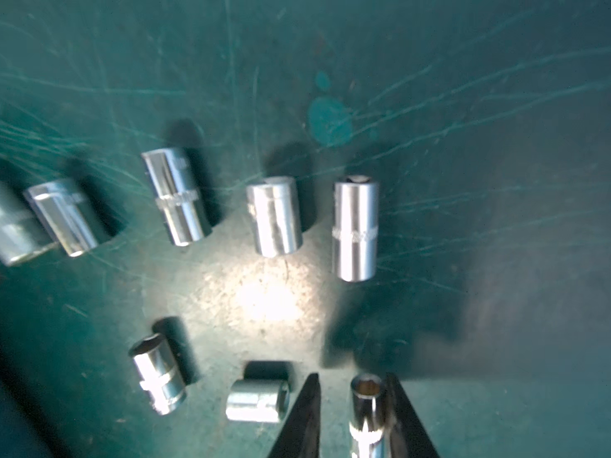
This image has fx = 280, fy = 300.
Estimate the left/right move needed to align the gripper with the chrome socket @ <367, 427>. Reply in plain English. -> Taken left-right from the claw, the chrome socket @ <367, 427> is located 0.3 inches to the right.
